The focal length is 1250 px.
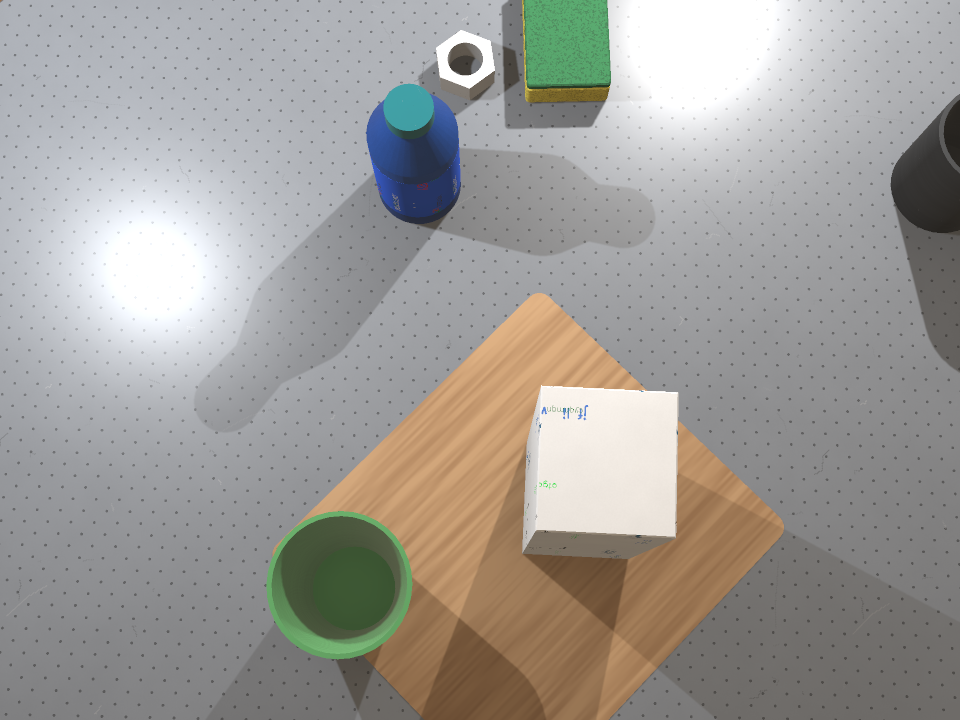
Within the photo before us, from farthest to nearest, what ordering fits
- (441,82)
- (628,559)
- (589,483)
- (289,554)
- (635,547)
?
(441,82) → (628,559) → (289,554) → (635,547) → (589,483)

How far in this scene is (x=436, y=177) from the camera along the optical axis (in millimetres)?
789

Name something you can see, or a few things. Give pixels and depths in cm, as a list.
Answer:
- nut (465, 48): 88.3 cm
- bottle (415, 154): 76.4 cm

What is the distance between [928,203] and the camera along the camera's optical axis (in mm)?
831

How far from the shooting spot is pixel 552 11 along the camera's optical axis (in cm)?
86.9

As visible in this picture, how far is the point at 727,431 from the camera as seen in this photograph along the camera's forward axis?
2.750 ft

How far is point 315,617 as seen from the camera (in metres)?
0.793

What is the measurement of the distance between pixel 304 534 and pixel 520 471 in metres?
0.160

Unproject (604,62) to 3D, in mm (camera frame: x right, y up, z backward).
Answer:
(86, 205, -861)

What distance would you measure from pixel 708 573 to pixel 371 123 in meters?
0.362

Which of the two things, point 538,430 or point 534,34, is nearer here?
point 538,430

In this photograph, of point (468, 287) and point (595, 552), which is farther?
point (468, 287)

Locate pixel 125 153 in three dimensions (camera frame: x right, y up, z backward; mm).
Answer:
(-249, 145, -879)

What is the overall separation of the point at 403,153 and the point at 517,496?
23.7cm

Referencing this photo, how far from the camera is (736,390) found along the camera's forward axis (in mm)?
844

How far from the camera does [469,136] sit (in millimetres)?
882

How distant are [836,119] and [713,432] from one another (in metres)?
0.243

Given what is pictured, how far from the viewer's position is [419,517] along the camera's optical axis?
2.711 ft
